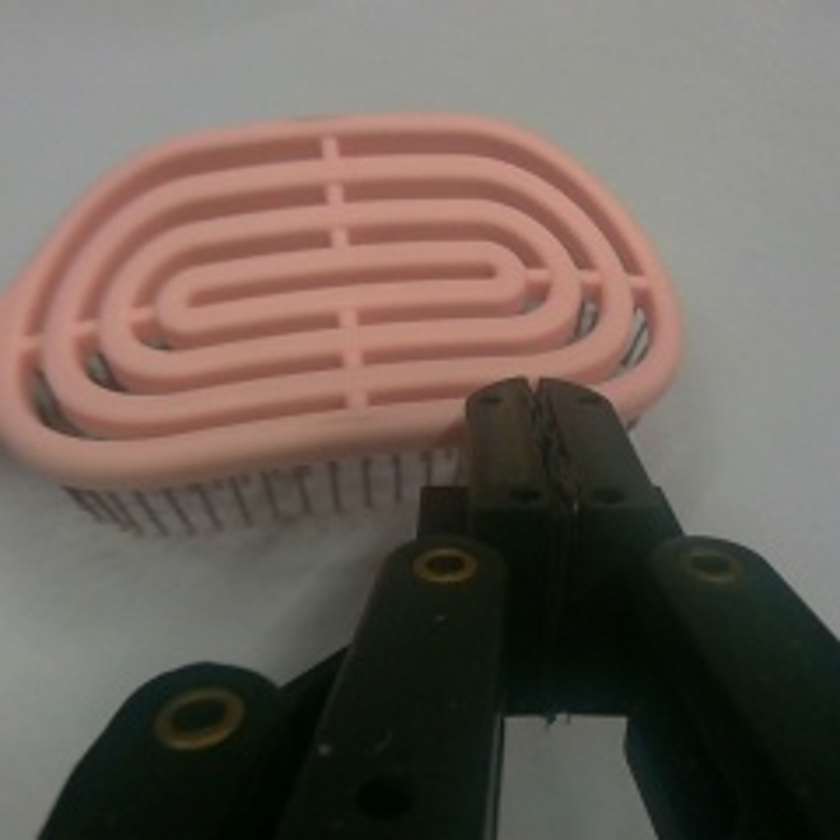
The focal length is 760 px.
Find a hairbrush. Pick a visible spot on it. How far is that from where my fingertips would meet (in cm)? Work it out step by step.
Where the fingertips would meet: pixel (526, 471), depth: about 11.4 cm
Hairbrush: pixel (323, 271), depth: about 11.2 cm
Forward = object depth - fingertip depth = 11.2 - 11.4 = -0.2 cm
Right of the fingertips: about -3.0 cm
Down from the fingertips: about -3.0 cm
Distance = sqrt(forward^2 + right^2 + down^2) = sqrt((-0.2)^2 + (-3.0)^2 + (-3.0)^2) = 4.2 cm
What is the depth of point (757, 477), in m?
0.147
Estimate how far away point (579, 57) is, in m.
0.224
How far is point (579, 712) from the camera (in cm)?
8.1
